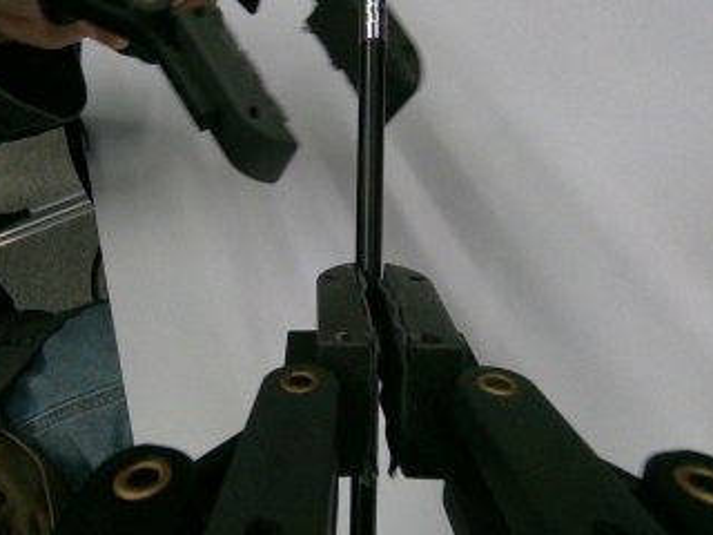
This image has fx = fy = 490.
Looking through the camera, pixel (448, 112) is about 10.9 inches away.
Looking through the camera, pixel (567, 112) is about 10.5 inches away.
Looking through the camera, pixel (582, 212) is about 9.2 inches away.
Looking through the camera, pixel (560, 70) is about 11.2 inches away.
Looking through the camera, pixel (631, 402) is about 7.4 inches away.
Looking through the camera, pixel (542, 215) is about 9.2 inches away.
